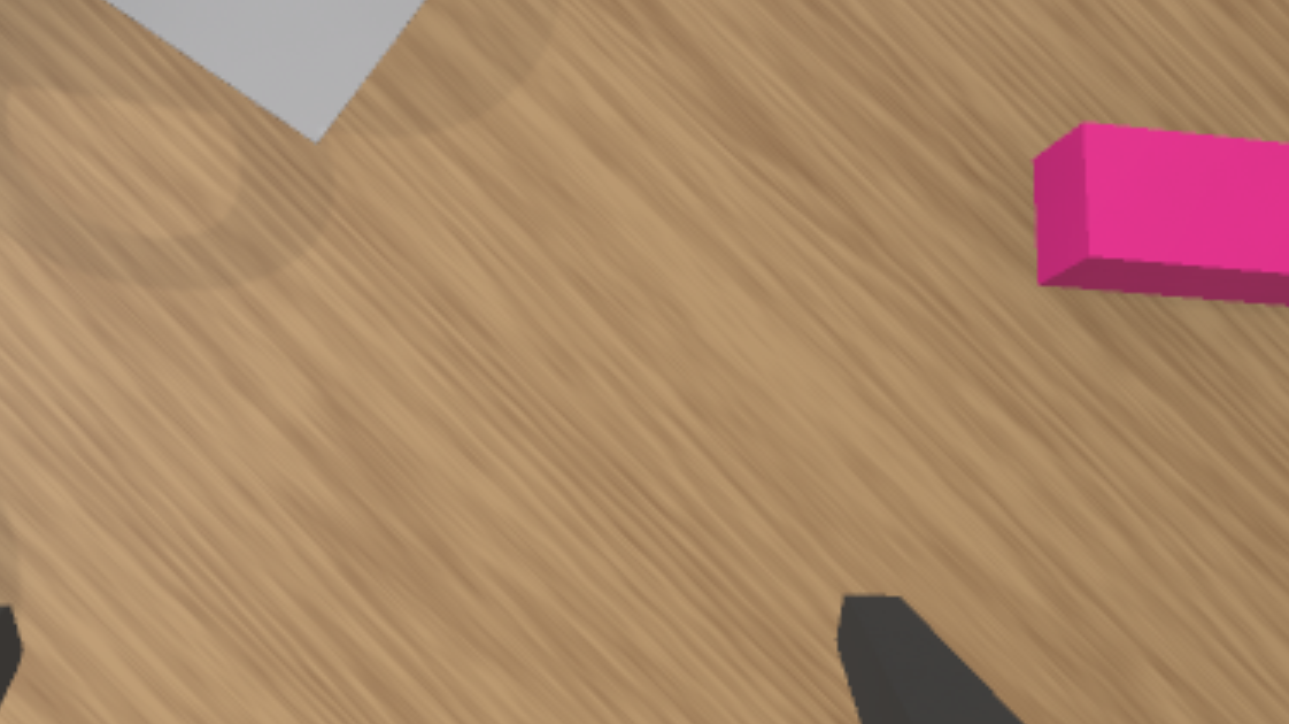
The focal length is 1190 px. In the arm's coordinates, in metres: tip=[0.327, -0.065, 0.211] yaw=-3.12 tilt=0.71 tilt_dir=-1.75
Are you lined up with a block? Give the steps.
Block: at (1239, 218)
Spot straight below the gripper: (376, 652)
Gap right in the image ≈ 0.193 m
Gap up in the image ≈ 0.094 m
Image right, in the arm's axes = (cos(yaw), sin(yaw)) = (cos(-3.12), sin(-3.12)) = (-1.000, -0.022)
Image up, in the arm's axes = (-sin(yaw), cos(yaw)) = (0.022, -1.000)
Move = gap right · image right + gap up · image up = 0.193 · (-1.000, -0.022) + 0.094 · (0.022, -1.000) = (-0.191, -0.098) m
New position = tip + move = (0.327, -0.065) + (-0.191, -0.098) = (0.136, -0.163) m
Distance to move = √((-0.191)² + (-0.098)²) = 0.215 m
Lined up (within 0.02 m)? 0.215 ≥ 0.02, so no
